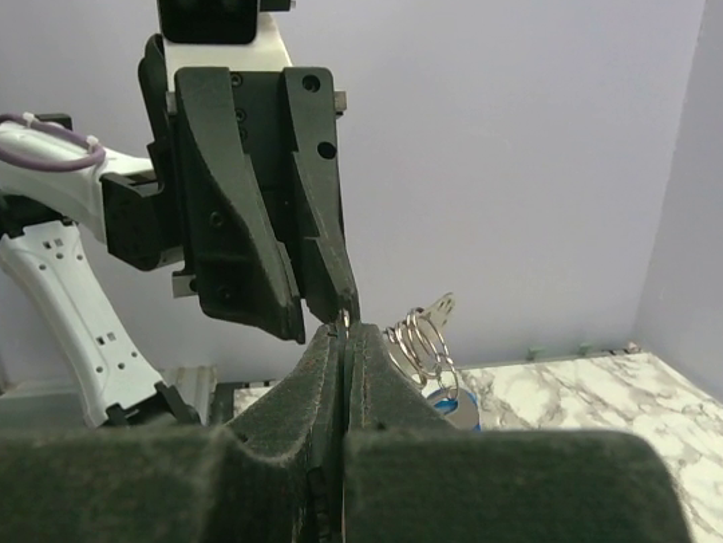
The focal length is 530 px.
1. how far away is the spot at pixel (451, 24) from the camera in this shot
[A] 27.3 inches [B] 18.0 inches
A
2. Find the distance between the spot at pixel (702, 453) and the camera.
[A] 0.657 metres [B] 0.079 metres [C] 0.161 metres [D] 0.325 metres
A
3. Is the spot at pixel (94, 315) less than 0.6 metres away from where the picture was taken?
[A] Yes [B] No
A
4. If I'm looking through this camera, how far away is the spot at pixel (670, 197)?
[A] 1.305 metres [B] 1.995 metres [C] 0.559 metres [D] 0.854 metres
D
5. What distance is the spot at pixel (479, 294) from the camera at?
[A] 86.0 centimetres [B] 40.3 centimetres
A
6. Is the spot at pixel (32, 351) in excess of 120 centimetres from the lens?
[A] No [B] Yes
A
